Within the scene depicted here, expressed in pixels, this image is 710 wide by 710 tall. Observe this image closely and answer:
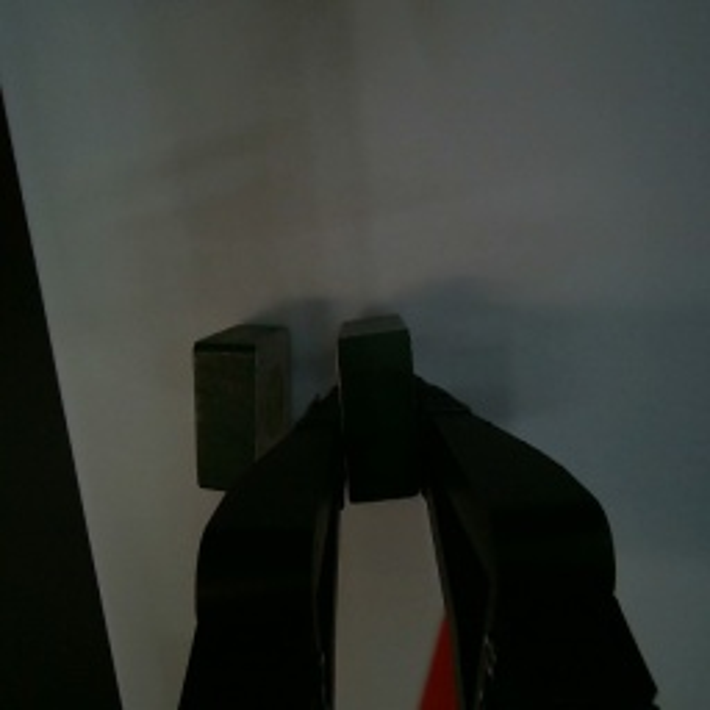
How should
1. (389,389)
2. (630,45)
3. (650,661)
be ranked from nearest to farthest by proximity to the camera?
1. (389,389)
2. (630,45)
3. (650,661)

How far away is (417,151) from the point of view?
141 millimetres

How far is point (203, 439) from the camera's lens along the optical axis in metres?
0.131

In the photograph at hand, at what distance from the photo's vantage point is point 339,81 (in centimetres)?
14.1

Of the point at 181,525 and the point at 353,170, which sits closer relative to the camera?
the point at 353,170

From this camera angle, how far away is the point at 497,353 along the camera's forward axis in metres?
0.147

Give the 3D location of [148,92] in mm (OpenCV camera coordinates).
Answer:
(-73, -68, 149)

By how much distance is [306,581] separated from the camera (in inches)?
2.74

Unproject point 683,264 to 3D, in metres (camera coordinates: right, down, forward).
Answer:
(0.104, -0.022, 0.137)

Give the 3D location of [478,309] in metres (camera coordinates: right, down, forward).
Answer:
(0.041, -0.012, 0.146)

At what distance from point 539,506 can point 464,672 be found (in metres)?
0.043

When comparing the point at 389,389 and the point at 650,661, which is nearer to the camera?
the point at 389,389

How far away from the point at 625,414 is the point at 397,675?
111 mm

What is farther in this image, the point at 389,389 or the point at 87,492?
the point at 87,492

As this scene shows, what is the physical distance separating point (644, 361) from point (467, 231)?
67 millimetres

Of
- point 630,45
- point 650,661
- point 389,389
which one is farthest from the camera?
point 650,661

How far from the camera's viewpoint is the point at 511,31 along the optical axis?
134 millimetres

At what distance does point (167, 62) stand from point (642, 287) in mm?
168

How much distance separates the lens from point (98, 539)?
17.6 cm

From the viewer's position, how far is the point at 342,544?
6.44 inches

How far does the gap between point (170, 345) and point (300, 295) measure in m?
0.052

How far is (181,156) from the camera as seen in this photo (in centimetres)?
15.1

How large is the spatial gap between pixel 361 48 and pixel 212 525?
11.9 centimetres
